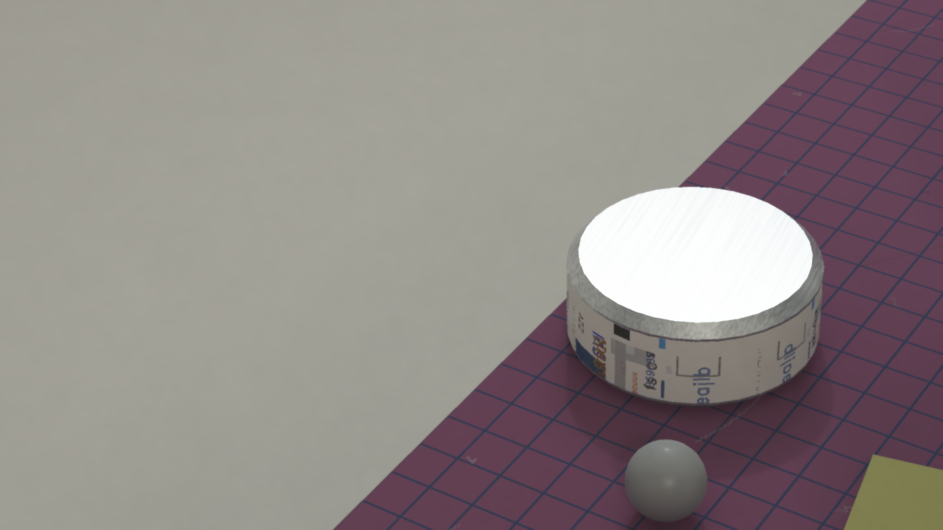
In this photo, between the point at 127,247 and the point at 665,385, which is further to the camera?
the point at 127,247

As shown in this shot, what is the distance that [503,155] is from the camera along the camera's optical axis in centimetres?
205.6

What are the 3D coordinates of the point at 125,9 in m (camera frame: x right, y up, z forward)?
(-0.355, 0.262, 2.300)

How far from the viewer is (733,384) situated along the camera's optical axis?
0.723 meters

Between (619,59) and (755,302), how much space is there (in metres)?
1.486

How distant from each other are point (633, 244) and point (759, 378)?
0.206ft

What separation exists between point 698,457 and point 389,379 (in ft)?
3.680

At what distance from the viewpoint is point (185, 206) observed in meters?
2.004

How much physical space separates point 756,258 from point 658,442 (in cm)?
8.8

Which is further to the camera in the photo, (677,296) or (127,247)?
(127,247)

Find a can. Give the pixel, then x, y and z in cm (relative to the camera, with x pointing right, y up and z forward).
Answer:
[694,297], at (7.2, -1.0, 72.3)

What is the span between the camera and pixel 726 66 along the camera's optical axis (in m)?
2.173

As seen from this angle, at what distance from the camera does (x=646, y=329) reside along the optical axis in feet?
2.345

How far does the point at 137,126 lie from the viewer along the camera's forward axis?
6.943ft

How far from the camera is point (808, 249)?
0.742 meters

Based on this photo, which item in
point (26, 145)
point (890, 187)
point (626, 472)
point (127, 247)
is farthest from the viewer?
point (26, 145)

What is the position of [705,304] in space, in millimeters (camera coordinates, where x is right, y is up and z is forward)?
(75, -13, 719)

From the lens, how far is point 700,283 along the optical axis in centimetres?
72.9
